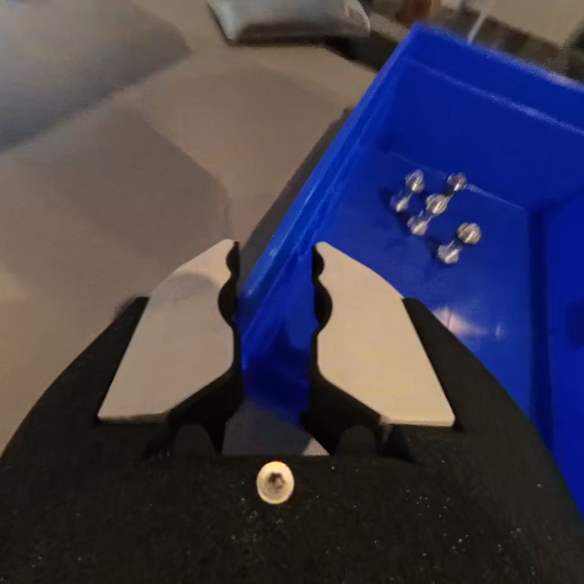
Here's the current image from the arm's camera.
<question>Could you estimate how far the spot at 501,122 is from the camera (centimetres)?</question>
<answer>approximately 26.4 cm</answer>
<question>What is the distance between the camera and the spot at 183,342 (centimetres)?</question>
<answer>approximately 7.8 cm</answer>
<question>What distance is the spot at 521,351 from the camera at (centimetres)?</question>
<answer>approximately 23.7 cm</answer>
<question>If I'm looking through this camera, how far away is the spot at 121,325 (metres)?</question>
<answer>approximately 0.081 m</answer>
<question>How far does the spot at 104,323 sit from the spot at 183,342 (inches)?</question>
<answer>approximately 5.6 in</answer>
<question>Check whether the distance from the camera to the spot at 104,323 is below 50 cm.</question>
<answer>yes</answer>
